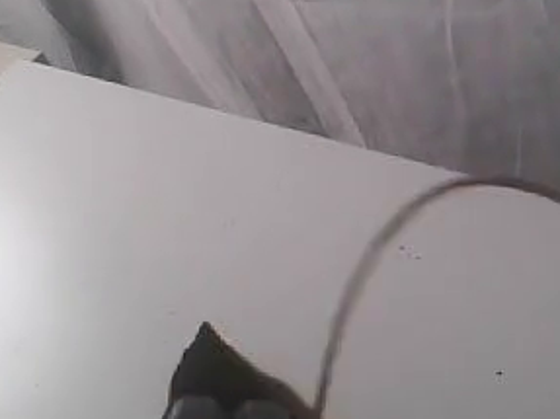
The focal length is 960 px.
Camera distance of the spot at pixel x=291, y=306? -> 0.699m
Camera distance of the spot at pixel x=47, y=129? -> 1.035m
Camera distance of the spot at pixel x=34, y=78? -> 1.134m
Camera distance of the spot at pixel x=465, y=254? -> 0.663m
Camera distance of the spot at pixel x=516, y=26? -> 0.702m
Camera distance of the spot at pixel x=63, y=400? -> 0.735m
